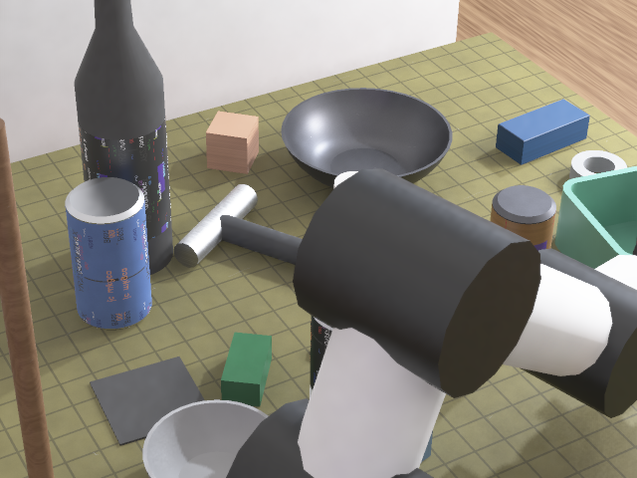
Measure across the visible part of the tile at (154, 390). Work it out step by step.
True size ≈ 8.1 cm
Edge pixels: (105, 415), (189, 374)
Size in the image = √((189 - 105)² + (415 - 374)²) = 93 px
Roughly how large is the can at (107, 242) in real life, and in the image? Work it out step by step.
True size ≈ 13.3 cm
Edge pixels: (103, 177), (114, 329)
Size in the image = √((114 - 103)² + (329 - 177)²) = 152 px
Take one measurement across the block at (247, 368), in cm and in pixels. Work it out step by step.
True size ≈ 3.6 cm
Edge pixels: (226, 363), (268, 373)
Size in the image = √((268 - 226)² + (373 - 363)²) = 43 px
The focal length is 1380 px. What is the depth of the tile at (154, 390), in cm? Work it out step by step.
Distance = focal length · true size / size in the image = 1380 · 8.1 / 93 = 120.2 cm
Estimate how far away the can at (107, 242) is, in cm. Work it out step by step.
Distance = focal length · true size / size in the image = 1380 · 13.3 / 152 = 120.8 cm
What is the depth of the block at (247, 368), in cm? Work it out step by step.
Distance = focal length · true size / size in the image = 1380 · 3.6 / 43 = 115.5 cm
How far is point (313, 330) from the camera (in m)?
1.055
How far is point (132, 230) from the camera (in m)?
1.151
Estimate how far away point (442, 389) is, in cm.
72.3
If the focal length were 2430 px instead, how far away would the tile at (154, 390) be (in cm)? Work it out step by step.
Distance = focal length · true size / size in the image = 2430 · 8.1 / 93 = 211.6 cm
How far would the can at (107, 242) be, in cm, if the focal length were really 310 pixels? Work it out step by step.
Distance = focal length · true size / size in the image = 310 · 13.3 / 152 = 27.1 cm
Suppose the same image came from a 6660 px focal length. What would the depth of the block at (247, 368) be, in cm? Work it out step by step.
Distance = focal length · true size / size in the image = 6660 · 3.6 / 43 = 557.6 cm
